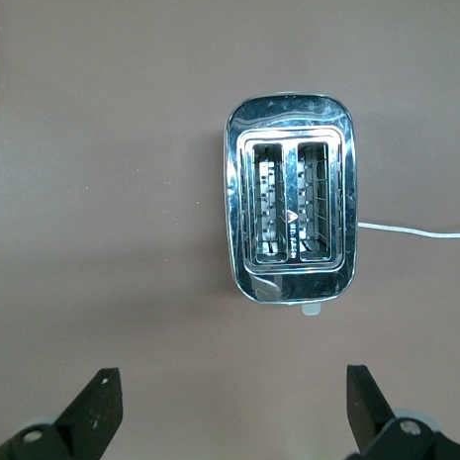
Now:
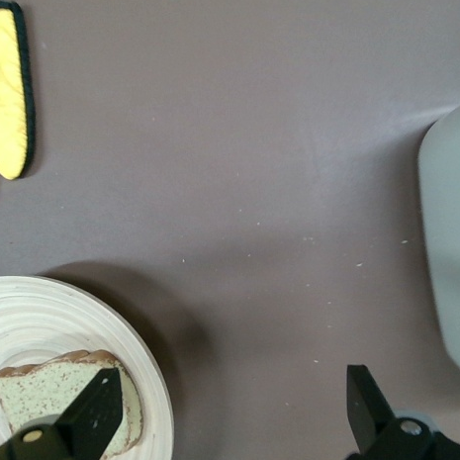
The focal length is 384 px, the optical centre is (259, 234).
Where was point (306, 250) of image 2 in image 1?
[166, 190]
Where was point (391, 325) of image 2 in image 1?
[212, 241]
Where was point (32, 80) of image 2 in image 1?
out of view
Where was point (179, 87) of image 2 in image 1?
[95, 75]
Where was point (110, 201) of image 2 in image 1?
[40, 142]
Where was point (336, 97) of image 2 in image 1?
[193, 98]
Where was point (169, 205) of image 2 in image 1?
[81, 150]
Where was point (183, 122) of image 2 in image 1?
[95, 98]
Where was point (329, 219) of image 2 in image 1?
[182, 172]
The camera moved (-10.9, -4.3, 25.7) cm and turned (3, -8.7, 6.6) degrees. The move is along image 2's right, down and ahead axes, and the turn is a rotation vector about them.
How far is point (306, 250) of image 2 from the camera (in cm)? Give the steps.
In image 1: (166, 190)
Lens distortion: small
With the camera's turn undone = (166, 190) rotated by (-3, 8.7, -6.6) degrees = (223, 218)
Parallax in x = 223 − 306 = -83 px
Pixels from centre = 223 − 259 = -36 px
Depth = (focal length × move right − pixels from centre × move ahead) ÷ parallax = (384 × (-10.9) − (-36) × 25.7) ÷ (-83) = (-4185.6 − (-925.2)) ÷ (-83) = -3260.4 ÷ (-83) = 39.3 cm
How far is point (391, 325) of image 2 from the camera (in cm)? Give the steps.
In image 1: (212, 241)
Lens distortion: small
With the camera's turn undone = (212, 241) rotated by (-3, 8.7, -6.6) degrees = (273, 263)
Parallax in x = 273 − 391 = -118 px
Pixels from centre = 273 − 259 = 14 px
Depth = (focal length × move right − pixels from centre × move ahead) ÷ parallax = (384 × (-10.9) − 14 × 25.7) ÷ (-118) = (-4185.6 − 359.8) ÷ (-118) = -4545.4 ÷ (-118) = 38.5 cm
